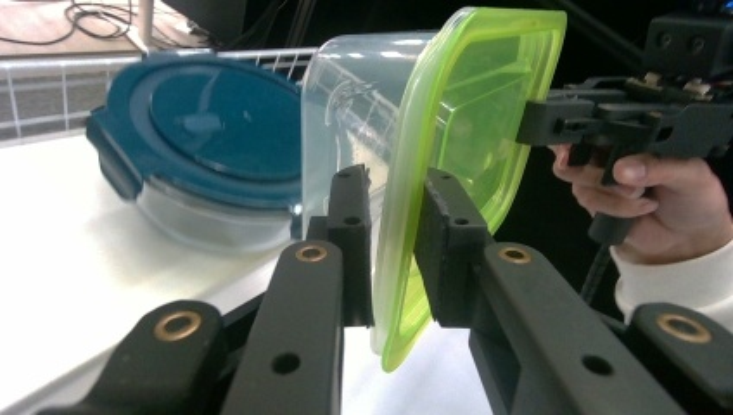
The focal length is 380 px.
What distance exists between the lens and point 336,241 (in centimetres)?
8.0

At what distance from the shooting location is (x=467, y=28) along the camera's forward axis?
101mm

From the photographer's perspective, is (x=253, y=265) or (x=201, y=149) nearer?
(x=201, y=149)

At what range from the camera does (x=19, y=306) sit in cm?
17.8

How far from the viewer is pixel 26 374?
161 millimetres

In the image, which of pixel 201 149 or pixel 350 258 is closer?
pixel 350 258

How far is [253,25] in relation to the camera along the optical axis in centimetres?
167.1

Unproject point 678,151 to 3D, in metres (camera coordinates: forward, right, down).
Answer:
(0.196, 0.164, -0.030)

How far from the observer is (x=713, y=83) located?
21.9 centimetres

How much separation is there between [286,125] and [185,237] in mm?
97

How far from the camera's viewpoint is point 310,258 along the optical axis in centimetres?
7.2

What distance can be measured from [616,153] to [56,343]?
303 millimetres

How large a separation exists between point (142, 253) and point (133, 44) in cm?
189.1

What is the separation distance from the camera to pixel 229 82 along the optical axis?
25.6 cm

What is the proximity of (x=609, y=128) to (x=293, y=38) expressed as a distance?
1558mm

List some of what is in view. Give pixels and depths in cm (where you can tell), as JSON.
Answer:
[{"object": "green-lidded box", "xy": [467, 121]}, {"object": "dark blue lid", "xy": [208, 130], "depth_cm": 21.4}]

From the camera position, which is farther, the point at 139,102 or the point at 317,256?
the point at 139,102

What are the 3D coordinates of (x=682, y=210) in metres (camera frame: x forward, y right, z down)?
(0.238, 0.202, 0.001)
